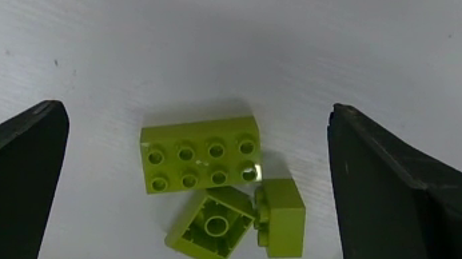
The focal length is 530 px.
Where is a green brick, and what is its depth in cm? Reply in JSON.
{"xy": [207, 154], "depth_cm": 27.4}
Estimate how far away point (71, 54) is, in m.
0.276
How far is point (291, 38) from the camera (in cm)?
28.2
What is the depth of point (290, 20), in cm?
27.9
